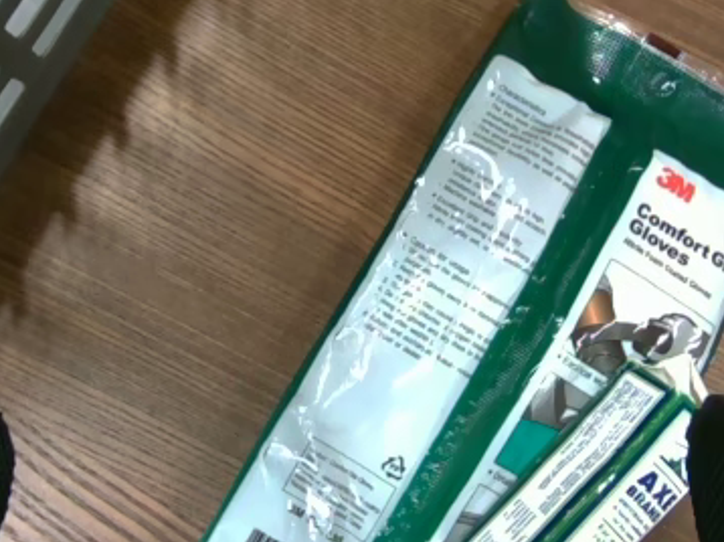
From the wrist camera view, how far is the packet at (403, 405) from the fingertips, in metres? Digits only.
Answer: 0.142
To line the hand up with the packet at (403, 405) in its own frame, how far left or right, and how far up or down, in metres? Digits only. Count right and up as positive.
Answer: (0.018, -0.093)
